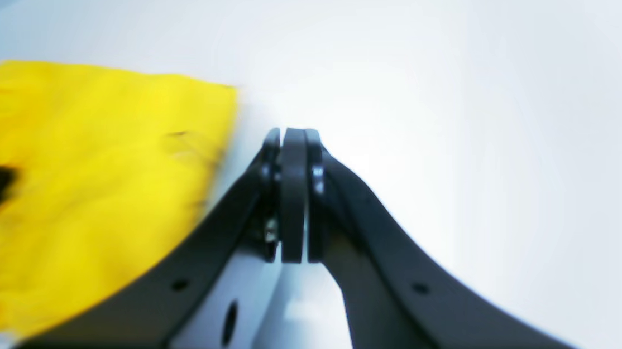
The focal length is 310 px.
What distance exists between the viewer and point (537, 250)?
216 mm

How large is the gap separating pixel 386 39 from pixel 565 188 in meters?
0.173

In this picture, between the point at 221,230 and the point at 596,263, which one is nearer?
the point at 221,230

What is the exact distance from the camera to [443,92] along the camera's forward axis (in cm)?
24.5

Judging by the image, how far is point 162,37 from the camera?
27.1cm

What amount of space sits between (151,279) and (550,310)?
0.256 metres

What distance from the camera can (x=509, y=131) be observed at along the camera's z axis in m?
0.235

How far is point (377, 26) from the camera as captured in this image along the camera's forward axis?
260mm

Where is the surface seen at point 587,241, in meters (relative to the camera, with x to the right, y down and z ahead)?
(0.193, 0.047, 0.220)

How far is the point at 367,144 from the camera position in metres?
0.241

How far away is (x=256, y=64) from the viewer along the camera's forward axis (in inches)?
10.25

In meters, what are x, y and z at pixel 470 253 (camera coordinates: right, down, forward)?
(0.111, 0.055, 0.218)

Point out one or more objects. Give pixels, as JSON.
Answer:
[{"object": "T-shirt", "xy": [80, 189]}]

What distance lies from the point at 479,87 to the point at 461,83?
0.044 feet

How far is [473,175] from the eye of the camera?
9.06 inches

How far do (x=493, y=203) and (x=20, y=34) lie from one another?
44.7 cm

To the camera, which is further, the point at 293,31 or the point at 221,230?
the point at 293,31
